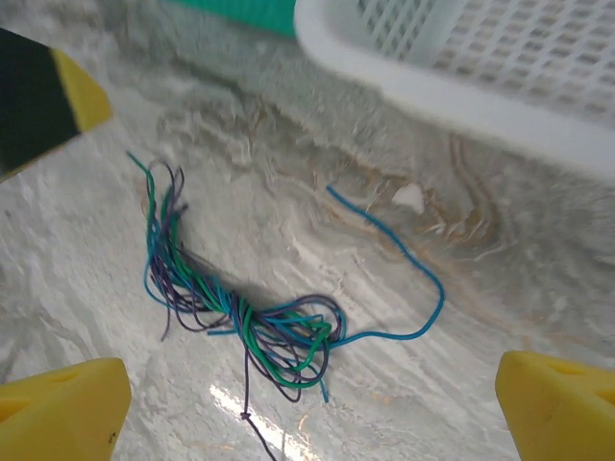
Prompt: How far does the TCP still need to travel forward to reach the level of the white basket at 513,72? In cm, please. Tell me briefly.
Response: About 18.7cm.

Prompt: Left of the end effector or right of it, where's the white basket at 513,72? Tell me briefly.
Response: Right!

Prompt: how much to nudge the hand left or right for the teal basket at 272,14
In cm, please. Tell me briefly.
Response: Roughly 2.6cm to the left for the teal basket at 272,14.

